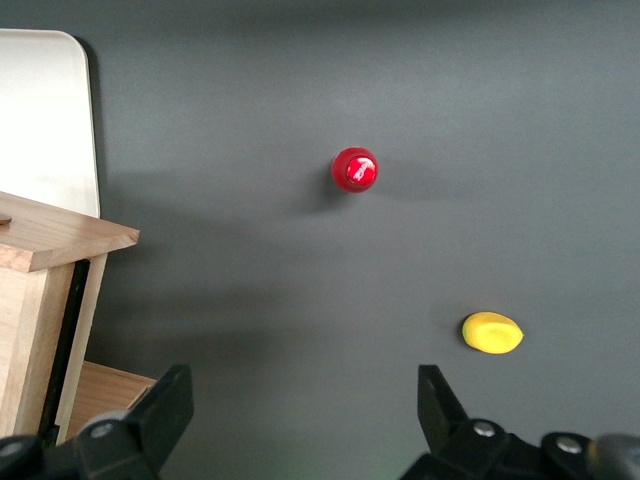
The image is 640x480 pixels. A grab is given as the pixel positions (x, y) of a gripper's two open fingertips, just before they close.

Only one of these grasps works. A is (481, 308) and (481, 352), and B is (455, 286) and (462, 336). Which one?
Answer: A

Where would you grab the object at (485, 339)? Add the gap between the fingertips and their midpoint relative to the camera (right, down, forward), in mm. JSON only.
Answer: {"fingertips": [[490, 359], [493, 299]], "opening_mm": 90, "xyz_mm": [235, 126, 538]}

